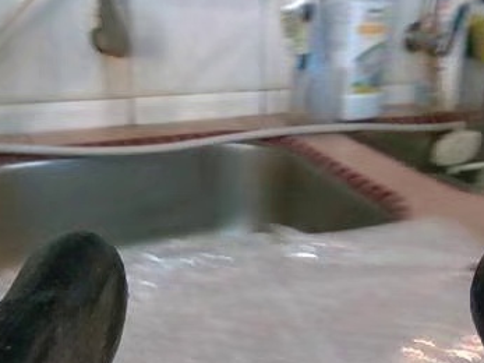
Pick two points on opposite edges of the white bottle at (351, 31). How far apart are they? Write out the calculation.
True size ~ 8.2 cm
Opposite edges: (329, 31), (389, 33)
Size in pixels = sqrt((389 - 329)**2 + (33 - 31)**2) = 60 px
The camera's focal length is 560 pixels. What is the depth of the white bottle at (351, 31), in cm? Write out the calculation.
Distance from the camera = focal length * true size / size in pixels = 560 * 8.2 / 60 = 76.5 cm
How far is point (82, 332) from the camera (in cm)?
8.1
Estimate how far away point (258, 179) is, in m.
0.73
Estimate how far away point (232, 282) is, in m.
0.34
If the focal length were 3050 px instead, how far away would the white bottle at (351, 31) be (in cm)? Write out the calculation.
Distance from the camera = focal length * true size / size in pixels = 3050 * 8.2 / 60 = 416.8 cm
